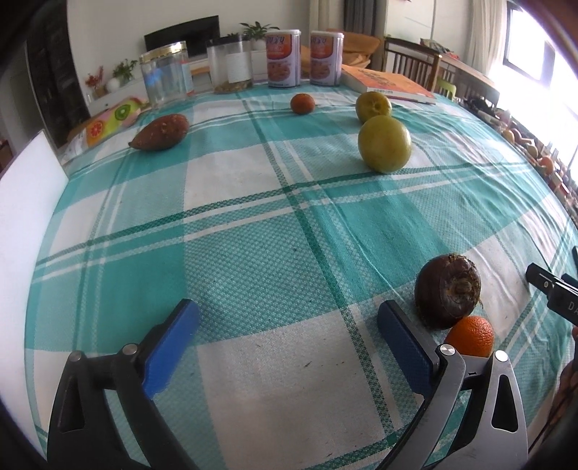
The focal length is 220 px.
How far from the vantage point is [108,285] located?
118mm

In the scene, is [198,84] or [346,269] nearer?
[346,269]

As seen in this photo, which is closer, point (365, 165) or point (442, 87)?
point (365, 165)

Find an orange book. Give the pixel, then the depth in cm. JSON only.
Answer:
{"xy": [388, 83], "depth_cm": 34.2}

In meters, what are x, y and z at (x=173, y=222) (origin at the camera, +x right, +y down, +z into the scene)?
(-0.083, -0.013, 0.151)

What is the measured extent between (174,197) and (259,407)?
163 millimetres

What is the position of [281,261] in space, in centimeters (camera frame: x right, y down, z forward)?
(-0.2, 1.3, 13.0)

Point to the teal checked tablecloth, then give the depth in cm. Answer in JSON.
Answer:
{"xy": [252, 231], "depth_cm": 14.3}

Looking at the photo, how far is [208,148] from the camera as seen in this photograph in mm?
212

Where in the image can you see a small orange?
[469,337]

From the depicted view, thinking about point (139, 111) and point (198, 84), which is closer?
point (139, 111)

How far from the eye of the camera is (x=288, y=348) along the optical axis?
100 millimetres

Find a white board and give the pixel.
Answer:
(25,202)

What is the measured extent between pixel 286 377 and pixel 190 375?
4.9cm

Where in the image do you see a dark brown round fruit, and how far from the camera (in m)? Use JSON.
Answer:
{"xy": [448, 296], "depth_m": 0.092}

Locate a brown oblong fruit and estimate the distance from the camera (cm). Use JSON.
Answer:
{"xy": [162, 132], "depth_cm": 19.5}

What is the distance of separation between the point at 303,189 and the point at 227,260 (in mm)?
79

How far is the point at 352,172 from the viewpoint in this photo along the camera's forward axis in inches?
7.13

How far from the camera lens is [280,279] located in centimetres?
12.3

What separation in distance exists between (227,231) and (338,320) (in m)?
0.088

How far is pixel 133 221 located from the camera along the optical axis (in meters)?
0.154

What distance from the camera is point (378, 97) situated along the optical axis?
0.216 metres

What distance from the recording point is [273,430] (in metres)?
0.075
